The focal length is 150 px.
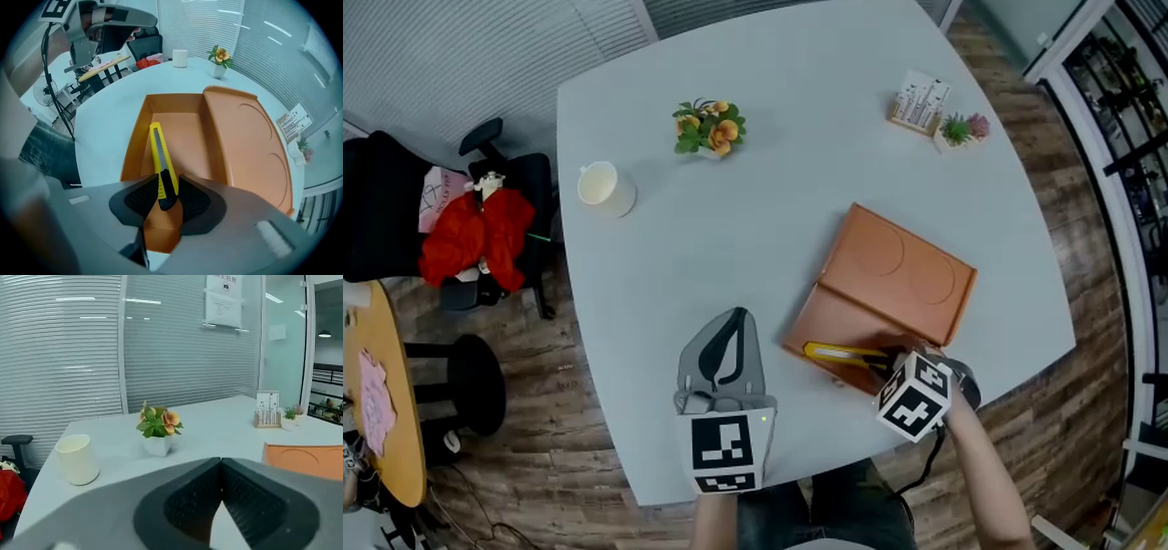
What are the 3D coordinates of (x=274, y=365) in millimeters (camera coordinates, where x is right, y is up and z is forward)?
(991, 440, 1199)

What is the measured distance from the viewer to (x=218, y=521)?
0.763ft

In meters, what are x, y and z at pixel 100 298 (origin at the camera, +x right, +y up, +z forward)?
(-0.429, 0.587, 0.698)

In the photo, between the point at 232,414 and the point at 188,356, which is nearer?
the point at 232,414

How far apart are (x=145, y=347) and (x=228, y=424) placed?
0.639 meters

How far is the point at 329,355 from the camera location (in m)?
3.198

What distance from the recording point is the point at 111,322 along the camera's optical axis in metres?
0.761

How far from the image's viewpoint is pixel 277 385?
129.8 cm

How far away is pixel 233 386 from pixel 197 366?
361mm

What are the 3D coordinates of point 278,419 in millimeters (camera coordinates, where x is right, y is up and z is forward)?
(393, -43, 480)

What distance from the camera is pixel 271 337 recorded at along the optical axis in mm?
1081

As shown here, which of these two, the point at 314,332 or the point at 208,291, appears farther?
the point at 314,332

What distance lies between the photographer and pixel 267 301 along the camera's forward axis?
3.061 ft

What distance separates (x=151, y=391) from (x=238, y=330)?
77.8cm

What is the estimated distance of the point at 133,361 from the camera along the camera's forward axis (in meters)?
0.869

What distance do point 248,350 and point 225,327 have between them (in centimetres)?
28.4

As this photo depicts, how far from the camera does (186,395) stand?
102.2 cm

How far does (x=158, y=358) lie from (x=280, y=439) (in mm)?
773

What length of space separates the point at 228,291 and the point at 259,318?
368 mm

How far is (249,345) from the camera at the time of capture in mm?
1007

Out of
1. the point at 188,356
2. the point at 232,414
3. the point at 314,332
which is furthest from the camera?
the point at 314,332

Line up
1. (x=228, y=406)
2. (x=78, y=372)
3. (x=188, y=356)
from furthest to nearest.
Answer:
(x=188, y=356) → (x=78, y=372) → (x=228, y=406)

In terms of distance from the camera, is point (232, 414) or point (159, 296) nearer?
point (232, 414)
